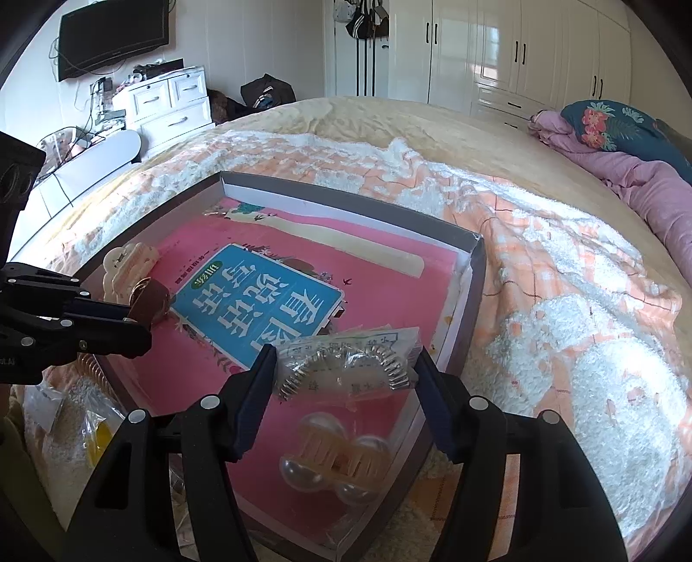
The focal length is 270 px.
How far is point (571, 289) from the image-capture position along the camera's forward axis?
17.2 cm

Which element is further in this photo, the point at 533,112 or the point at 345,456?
the point at 533,112

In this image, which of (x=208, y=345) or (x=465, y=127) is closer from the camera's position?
(x=208, y=345)

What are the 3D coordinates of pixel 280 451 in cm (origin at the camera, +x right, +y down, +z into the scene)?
(-3.3, 8.6, 11.4)

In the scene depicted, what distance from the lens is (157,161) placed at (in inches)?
19.00

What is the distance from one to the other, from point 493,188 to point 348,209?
254 millimetres

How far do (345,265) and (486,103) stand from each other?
2.51 metres

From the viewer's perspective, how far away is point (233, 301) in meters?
0.18

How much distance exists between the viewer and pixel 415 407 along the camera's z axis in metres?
0.13

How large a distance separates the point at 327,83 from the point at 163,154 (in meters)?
3.08

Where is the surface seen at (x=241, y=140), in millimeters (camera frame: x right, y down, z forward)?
(-240, -338, 526)

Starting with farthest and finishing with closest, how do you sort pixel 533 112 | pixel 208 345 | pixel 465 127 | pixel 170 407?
1. pixel 533 112
2. pixel 465 127
3. pixel 208 345
4. pixel 170 407

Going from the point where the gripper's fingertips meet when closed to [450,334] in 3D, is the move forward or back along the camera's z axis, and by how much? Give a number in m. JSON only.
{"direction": "forward", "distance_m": 0.031}

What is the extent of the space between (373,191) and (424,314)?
0.19m

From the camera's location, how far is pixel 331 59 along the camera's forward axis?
2387 millimetres

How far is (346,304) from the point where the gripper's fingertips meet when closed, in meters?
0.06

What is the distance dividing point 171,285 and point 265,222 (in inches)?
4.43

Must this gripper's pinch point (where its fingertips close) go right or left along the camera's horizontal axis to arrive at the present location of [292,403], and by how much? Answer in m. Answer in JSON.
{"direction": "left", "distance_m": 0.029}

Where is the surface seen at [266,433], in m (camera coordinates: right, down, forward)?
(-0.041, 0.079, 0.121)

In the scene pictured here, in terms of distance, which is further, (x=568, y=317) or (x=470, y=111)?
(x=470, y=111)

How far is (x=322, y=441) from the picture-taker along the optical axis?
9.3cm

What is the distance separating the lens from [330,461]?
0.287 feet

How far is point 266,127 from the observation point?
632 millimetres

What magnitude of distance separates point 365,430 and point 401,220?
0.16 m

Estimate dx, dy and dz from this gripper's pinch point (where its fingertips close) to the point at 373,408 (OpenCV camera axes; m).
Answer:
(0.015, 0.031, 0.004)

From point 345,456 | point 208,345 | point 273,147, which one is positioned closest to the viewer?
point 345,456

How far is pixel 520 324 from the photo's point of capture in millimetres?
149
